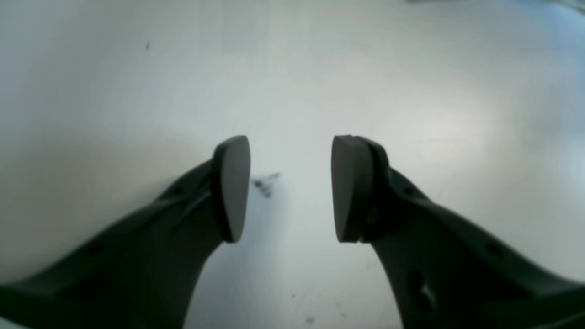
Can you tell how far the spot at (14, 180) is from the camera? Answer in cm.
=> Approximately 15.4 centimetres
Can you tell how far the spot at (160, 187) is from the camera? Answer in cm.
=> Approximately 15.1 centimetres
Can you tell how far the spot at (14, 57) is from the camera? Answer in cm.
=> Approximately 15.9 centimetres
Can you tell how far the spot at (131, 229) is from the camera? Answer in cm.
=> Approximately 6.0 centimetres
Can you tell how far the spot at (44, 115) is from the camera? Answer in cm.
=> Approximately 15.6 centimetres
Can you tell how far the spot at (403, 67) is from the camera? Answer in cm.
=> Approximately 16.1 centimetres
